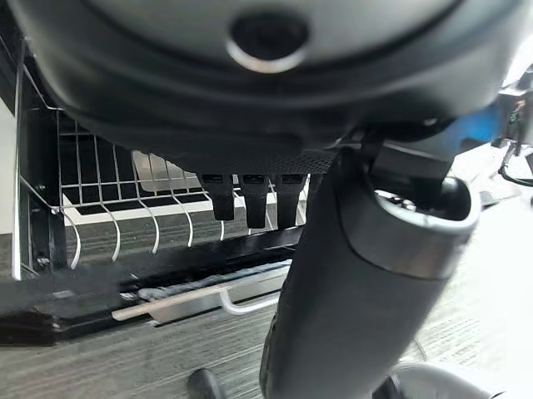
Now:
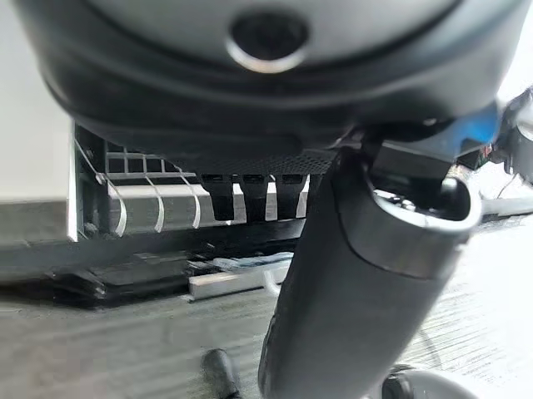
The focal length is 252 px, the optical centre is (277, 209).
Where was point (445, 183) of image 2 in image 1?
on the gripper
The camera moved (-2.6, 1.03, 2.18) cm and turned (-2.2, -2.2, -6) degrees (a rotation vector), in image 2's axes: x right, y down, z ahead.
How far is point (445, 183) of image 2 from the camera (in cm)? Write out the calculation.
In image 1: it moves with the camera, so can't triangulate
Depth: about 6.2 cm
